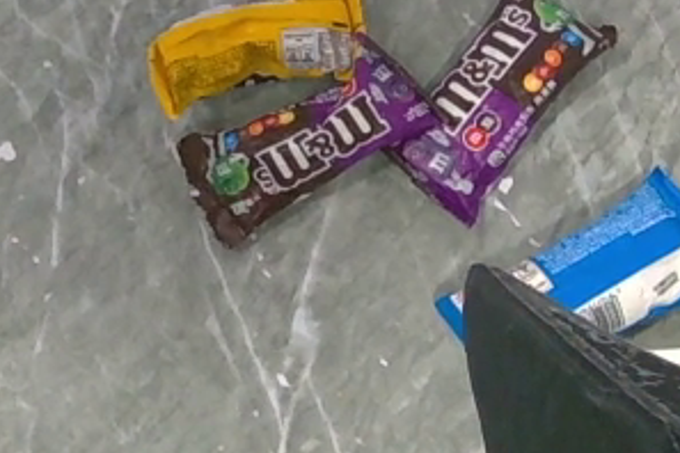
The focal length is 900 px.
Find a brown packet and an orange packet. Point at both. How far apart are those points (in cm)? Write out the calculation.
Brown packet: pixel (298, 147), depth ~ 42.4 cm
Orange packet: pixel (252, 42), depth ~ 43.5 cm
Gap in the image plane ~ 5.6 cm
Depth gap = 43.5 - 42.4 = 1.1 cm
Distance = sqrt(gap in the image plane**2 + depth gap**2) = sqrt(5.6**2 + 1.1**2) = 5.7 cm
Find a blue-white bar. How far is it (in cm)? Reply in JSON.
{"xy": [614, 268], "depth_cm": 39.5}
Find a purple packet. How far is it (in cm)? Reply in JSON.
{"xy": [504, 90], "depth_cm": 42.7}
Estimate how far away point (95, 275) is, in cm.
45.4
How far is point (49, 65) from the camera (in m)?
0.488
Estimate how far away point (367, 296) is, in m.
0.435
